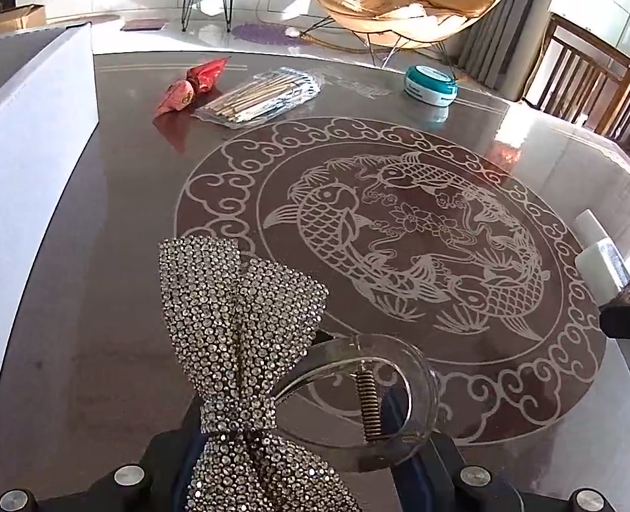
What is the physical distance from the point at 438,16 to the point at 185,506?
7.474ft

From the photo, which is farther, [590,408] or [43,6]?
[43,6]

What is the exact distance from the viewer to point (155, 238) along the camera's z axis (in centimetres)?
24.8

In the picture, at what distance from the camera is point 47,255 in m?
0.221

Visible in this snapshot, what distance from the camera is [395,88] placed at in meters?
0.525

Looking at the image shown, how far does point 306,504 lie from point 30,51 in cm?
37.6

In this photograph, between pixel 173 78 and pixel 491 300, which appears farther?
pixel 173 78

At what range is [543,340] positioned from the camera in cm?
25.5

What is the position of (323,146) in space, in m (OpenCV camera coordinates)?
(0.008, -0.100, 0.364)

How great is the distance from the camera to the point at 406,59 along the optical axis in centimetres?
236.0

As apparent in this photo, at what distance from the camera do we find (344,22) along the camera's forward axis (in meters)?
1.706

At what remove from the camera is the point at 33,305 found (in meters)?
0.194

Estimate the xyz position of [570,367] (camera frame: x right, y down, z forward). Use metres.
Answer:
(0.184, 0.075, 0.242)

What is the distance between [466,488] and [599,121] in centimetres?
253.7

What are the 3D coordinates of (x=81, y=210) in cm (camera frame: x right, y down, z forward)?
(-16.4, -3.6, 25.3)

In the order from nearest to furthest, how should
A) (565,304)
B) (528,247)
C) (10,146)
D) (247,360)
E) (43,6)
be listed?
(247,360)
(10,146)
(565,304)
(528,247)
(43,6)

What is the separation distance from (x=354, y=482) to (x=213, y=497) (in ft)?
0.379

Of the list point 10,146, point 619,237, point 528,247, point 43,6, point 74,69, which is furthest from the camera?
point 43,6

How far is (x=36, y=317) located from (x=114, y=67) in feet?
1.260

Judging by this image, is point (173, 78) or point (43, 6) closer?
point (173, 78)

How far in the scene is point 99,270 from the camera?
221 millimetres

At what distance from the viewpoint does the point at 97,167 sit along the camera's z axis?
28.8 cm

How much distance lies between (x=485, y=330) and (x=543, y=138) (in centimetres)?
45.7
